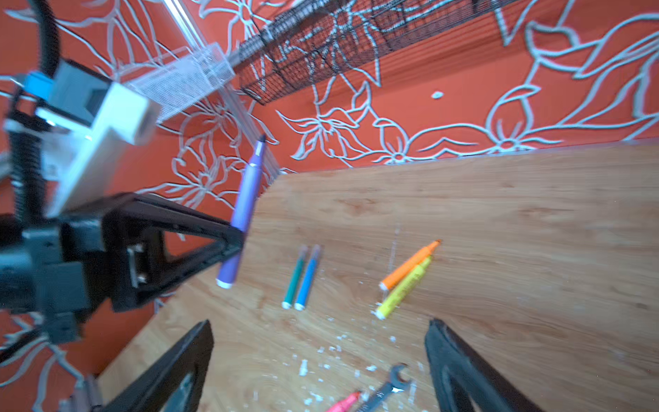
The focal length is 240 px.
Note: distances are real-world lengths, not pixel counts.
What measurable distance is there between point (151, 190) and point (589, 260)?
0.876 metres

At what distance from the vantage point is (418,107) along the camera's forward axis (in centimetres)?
54.3

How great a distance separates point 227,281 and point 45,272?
10.1 cm

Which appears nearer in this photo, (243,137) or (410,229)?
(410,229)

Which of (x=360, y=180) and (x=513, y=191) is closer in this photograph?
(x=513, y=191)

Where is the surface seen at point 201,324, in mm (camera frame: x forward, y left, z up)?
(88, 49, -42)

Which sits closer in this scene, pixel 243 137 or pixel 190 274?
pixel 190 274

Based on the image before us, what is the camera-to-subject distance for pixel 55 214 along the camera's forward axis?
0.425 ft

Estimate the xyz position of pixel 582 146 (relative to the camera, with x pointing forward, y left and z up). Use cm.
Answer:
(43.6, -44.8, 10.0)

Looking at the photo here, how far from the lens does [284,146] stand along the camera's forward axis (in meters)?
0.845

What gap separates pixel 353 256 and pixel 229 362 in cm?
27.7

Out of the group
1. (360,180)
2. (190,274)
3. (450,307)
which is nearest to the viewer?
(190,274)

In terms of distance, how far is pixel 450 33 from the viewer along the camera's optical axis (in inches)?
17.00

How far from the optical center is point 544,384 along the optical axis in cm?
24.6

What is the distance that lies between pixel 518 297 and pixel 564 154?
289mm

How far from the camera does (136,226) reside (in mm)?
149

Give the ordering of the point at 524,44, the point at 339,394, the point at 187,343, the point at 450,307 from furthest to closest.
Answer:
1. the point at 524,44
2. the point at 450,307
3. the point at 339,394
4. the point at 187,343

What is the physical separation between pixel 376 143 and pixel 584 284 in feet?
1.552

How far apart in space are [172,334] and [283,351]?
30.9 cm

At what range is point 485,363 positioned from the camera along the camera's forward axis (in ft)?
0.239

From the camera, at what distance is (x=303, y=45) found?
56.0cm

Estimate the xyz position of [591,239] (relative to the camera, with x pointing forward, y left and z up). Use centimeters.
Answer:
(31.9, -33.5, -3.9)

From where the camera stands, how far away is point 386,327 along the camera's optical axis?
1.127 ft
